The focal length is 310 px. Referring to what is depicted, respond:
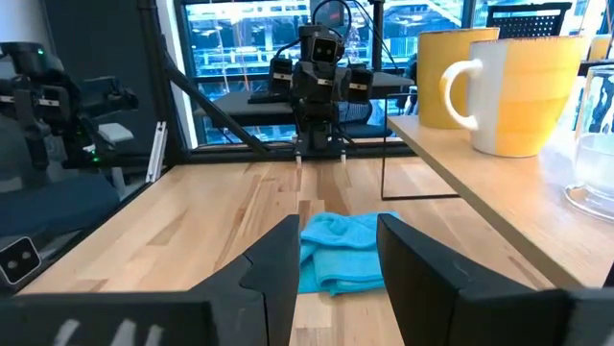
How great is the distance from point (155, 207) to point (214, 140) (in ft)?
1.100

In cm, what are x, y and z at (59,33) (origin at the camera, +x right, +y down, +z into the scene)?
(-221.0, -122.0, 267.0)

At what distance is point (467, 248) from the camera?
41.1 cm

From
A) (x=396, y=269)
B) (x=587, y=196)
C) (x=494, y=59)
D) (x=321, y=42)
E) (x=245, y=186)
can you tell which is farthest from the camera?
(x=245, y=186)

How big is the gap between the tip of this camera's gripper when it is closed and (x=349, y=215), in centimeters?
40.2

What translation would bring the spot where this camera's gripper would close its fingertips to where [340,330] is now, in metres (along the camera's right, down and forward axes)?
(0.015, 0.131, 0.188)

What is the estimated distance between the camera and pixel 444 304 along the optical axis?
6.3cm

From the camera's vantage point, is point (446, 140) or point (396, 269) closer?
point (396, 269)

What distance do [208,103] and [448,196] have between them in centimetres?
56.8

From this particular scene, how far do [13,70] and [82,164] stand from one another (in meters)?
0.241

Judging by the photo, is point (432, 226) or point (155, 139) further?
point (155, 139)

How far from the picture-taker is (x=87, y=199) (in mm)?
527

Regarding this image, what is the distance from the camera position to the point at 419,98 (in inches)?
16.70

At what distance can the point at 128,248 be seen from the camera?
1.434ft

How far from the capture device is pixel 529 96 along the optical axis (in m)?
0.264

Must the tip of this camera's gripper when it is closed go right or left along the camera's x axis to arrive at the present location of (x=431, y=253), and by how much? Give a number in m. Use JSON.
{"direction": "right", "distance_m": 0.018}

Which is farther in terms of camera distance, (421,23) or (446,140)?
(421,23)

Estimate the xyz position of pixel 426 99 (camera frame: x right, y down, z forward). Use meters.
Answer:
(0.150, -0.098, 0.409)

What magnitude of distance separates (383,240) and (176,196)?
0.580 meters

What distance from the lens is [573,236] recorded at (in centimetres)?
16.7

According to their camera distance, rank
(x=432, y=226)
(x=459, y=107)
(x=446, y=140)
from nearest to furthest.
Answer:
(x=446, y=140), (x=459, y=107), (x=432, y=226)

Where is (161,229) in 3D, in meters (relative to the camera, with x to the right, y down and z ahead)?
(-0.237, 0.086, 0.483)

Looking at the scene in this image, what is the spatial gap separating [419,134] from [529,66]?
146 mm

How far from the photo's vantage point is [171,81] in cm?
71.5

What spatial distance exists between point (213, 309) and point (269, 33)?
378.0 centimetres

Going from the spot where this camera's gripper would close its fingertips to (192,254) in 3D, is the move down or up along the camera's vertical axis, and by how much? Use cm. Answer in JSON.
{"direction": "down", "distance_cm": 9.0}

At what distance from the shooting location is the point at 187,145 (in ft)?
2.631
